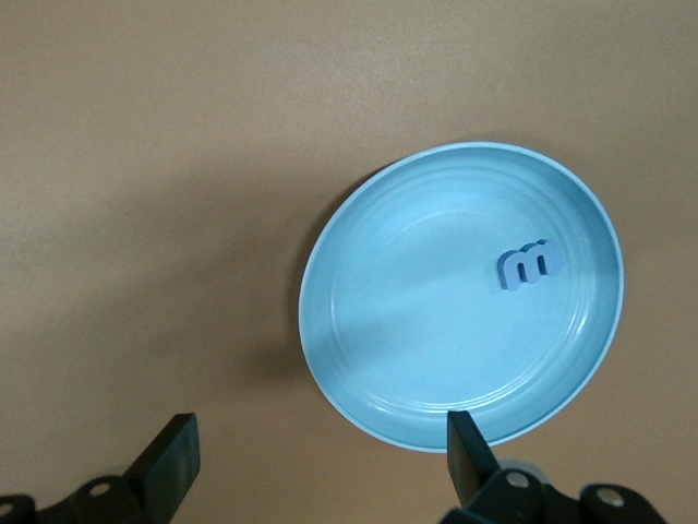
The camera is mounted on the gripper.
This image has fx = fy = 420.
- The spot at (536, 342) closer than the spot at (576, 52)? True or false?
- false
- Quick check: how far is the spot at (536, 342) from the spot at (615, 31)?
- 0.191 meters
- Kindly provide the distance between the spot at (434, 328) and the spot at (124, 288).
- 0.194 meters
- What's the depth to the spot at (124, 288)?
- 0.255 meters
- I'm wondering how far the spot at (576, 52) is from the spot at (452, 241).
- 0.128 meters
